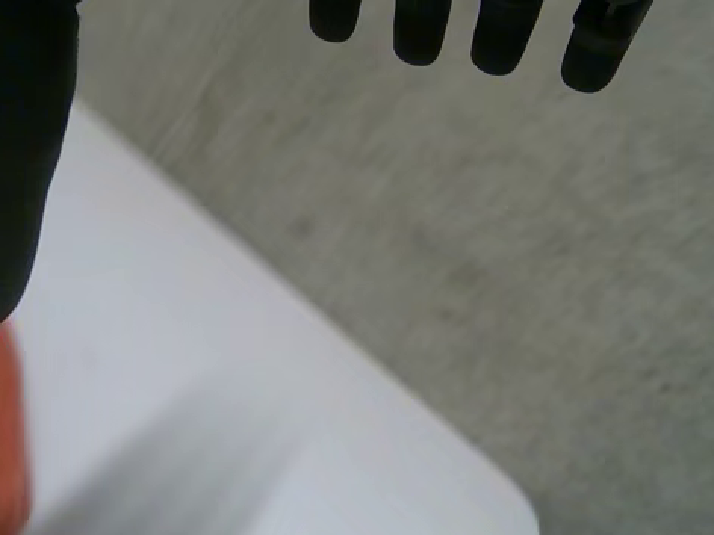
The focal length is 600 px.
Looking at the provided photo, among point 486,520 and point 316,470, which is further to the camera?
point 486,520

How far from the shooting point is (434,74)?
0.66 metres

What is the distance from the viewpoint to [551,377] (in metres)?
0.71

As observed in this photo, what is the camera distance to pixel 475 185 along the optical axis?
680mm

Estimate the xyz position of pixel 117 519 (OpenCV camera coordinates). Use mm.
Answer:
(-142, 150, 341)

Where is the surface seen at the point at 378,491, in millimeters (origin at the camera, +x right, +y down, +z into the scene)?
(19, 204, 541)

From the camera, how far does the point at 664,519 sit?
0.72 metres

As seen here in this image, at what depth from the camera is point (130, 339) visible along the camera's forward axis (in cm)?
46.9

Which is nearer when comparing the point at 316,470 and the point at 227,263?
the point at 316,470

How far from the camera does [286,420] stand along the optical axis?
1.739 feet

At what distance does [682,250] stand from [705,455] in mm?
240

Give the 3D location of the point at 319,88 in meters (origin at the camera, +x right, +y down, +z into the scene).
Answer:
(-0.044, -0.208, 0.692)

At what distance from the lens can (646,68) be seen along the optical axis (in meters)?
0.62

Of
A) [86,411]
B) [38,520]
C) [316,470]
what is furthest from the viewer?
[316,470]

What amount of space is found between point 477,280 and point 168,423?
40.5 centimetres

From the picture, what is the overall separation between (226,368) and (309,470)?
0.381 ft

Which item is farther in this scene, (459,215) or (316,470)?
(459,215)

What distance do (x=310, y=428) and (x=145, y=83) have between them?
483 millimetres

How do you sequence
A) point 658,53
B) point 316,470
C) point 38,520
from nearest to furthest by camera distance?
1. point 38,520
2. point 316,470
3. point 658,53

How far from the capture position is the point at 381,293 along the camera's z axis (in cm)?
73.6

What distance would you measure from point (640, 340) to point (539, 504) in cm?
24.1

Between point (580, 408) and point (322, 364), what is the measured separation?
309 millimetres

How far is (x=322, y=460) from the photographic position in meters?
0.52
